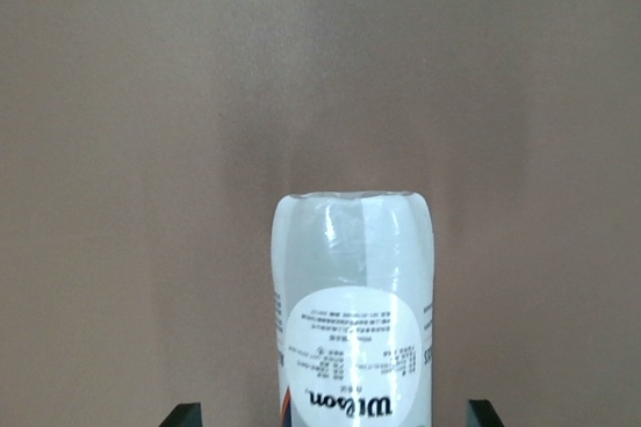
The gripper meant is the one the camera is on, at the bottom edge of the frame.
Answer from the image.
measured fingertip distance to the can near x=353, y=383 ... 0.7 inches.
